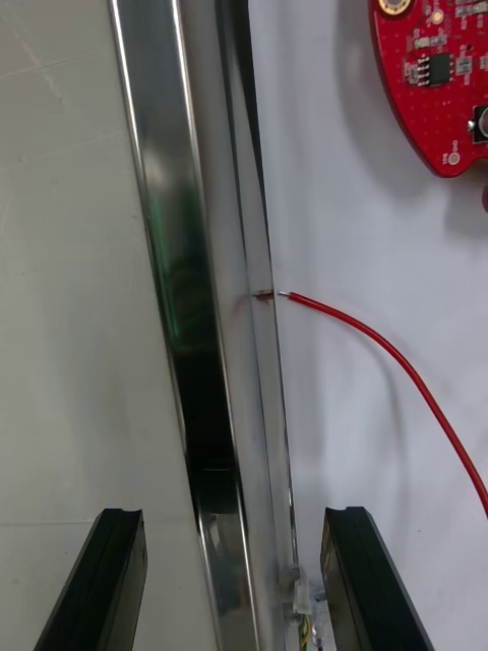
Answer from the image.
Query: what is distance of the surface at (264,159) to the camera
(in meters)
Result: It's about 0.094m away.
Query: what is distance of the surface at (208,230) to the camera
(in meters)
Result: It's about 0.074m away.
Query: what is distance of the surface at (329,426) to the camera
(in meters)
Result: It's about 0.116m away.
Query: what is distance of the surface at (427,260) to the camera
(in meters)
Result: It's about 0.100m away.
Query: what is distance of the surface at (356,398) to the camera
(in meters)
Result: It's about 0.113m away.
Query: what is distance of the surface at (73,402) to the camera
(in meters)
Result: It's about 0.123m away.
